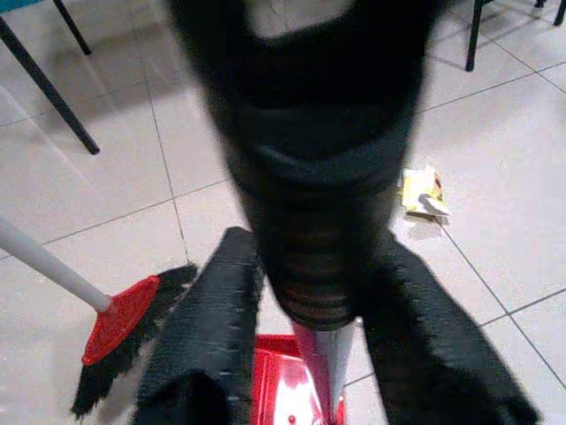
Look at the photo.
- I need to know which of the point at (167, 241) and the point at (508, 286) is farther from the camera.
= point at (167, 241)
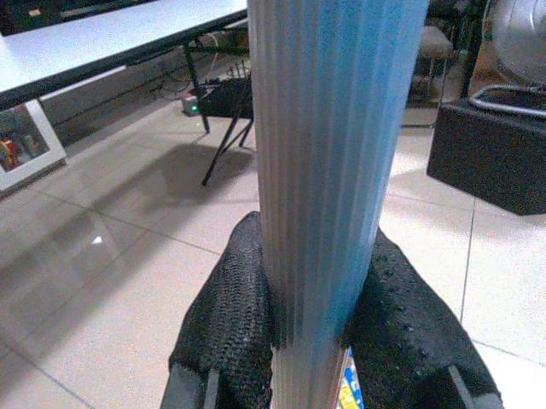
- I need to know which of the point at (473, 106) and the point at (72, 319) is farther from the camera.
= point at (473, 106)
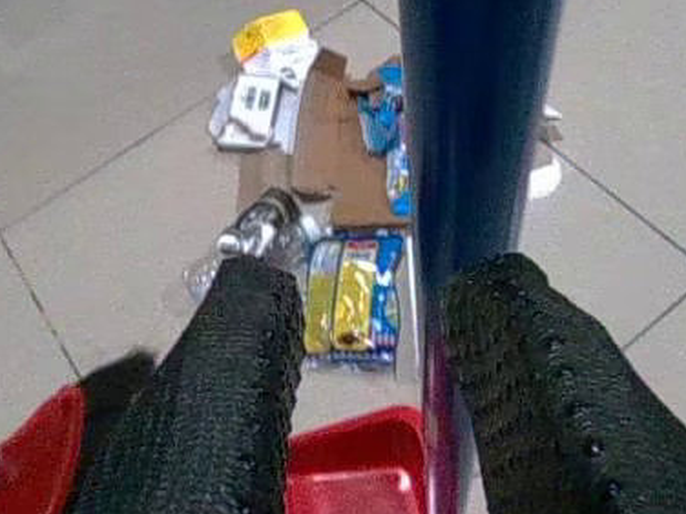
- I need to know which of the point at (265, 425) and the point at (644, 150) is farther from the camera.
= point at (644, 150)
